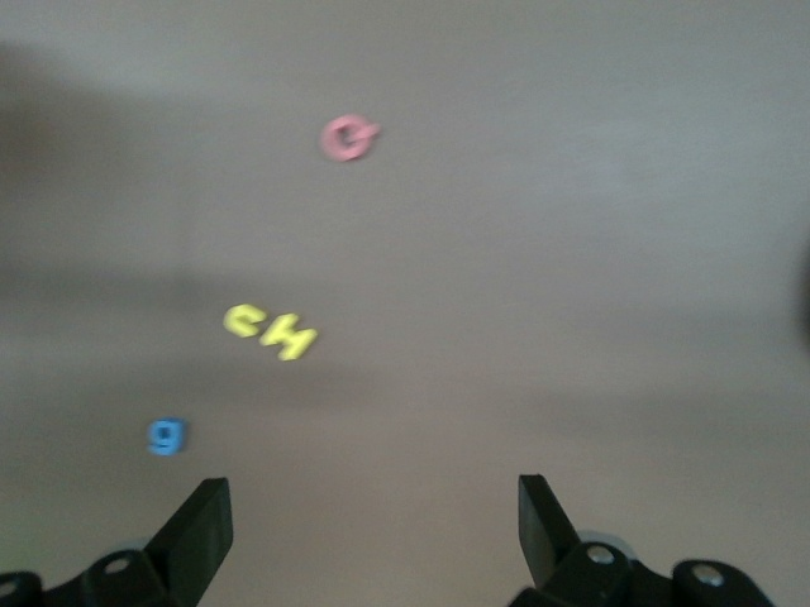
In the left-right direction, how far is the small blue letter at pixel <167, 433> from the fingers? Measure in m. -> Roughly 0.200 m to the left for the small blue letter at pixel <167, 433>.
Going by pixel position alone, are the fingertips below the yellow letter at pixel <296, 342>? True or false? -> True.
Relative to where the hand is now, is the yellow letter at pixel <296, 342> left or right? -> Confirmed: left.
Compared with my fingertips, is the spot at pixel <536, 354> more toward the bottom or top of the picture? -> The spot at pixel <536, 354> is closer to the top edge than the fingertips.
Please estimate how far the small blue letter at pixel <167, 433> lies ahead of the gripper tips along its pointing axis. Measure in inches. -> 10.4 in in the pointing direction.
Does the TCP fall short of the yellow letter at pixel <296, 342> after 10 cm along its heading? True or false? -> true
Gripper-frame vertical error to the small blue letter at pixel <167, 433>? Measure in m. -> The gripper's vertical error to the small blue letter at pixel <167, 433>, expressed in its own frame, is 0.085 m down.
